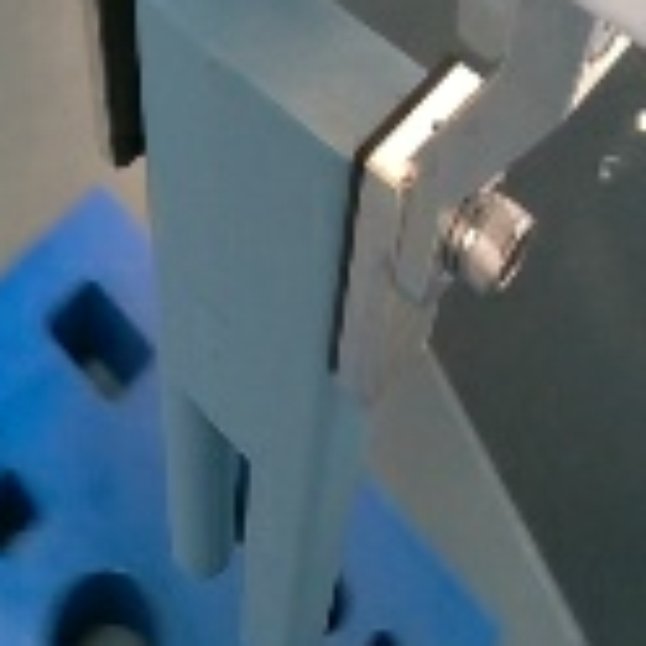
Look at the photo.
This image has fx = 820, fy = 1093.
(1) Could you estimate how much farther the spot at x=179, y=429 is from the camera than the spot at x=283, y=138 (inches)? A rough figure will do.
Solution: 3 inches
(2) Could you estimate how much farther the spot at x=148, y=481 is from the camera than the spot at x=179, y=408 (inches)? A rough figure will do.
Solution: 5 inches
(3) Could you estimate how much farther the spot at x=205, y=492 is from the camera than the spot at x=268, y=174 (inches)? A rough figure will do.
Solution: 3 inches
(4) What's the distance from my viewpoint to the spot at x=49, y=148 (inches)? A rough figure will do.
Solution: 17 inches
